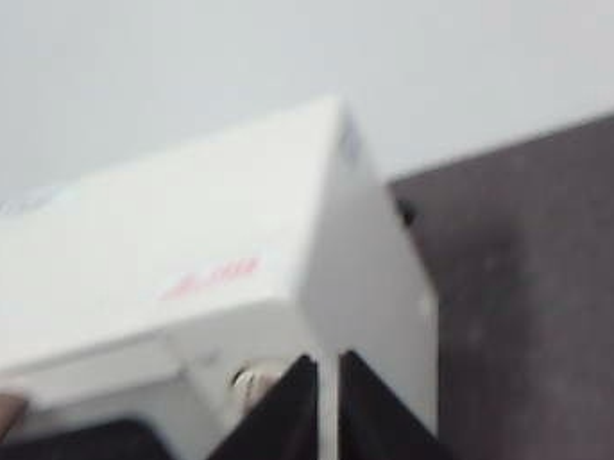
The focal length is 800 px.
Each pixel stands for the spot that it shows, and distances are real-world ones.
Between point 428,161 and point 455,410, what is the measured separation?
1.115 feet

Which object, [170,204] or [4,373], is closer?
[4,373]

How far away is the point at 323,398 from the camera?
35.0 centimetres

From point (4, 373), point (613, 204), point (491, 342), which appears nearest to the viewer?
point (4, 373)

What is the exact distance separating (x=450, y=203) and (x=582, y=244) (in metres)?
0.152

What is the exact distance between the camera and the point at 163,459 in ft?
1.668

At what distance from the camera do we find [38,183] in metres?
0.879

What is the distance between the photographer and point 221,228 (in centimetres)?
40.1

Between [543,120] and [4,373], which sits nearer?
[4,373]

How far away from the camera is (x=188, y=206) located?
44.1 cm

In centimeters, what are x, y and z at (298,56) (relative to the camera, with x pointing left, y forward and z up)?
(0.9, 76.2, 16.6)

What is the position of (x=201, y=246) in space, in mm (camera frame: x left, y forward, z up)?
(51, 394, -8)

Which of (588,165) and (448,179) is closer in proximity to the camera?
(588,165)

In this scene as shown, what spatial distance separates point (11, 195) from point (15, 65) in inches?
6.32

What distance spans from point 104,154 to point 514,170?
41.9cm

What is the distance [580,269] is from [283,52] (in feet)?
1.136

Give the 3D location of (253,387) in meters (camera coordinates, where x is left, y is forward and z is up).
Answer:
(0.023, 0.346, -0.067)

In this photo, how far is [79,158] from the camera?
2.802ft

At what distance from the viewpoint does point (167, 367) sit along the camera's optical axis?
359mm

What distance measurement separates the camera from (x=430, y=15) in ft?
2.378

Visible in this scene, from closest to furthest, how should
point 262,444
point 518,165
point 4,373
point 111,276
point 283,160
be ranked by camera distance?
1. point 262,444
2. point 4,373
3. point 111,276
4. point 283,160
5. point 518,165

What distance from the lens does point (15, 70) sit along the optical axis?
0.804m

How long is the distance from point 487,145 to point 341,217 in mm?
421
